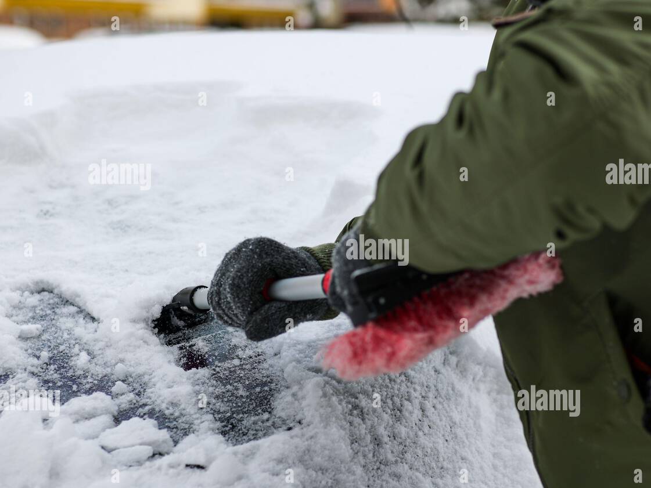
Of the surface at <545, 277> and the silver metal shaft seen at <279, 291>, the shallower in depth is the surface at <545, 277>.
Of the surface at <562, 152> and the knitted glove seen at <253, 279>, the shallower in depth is the surface at <562, 152>.
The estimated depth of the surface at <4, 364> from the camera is 1162 mm.
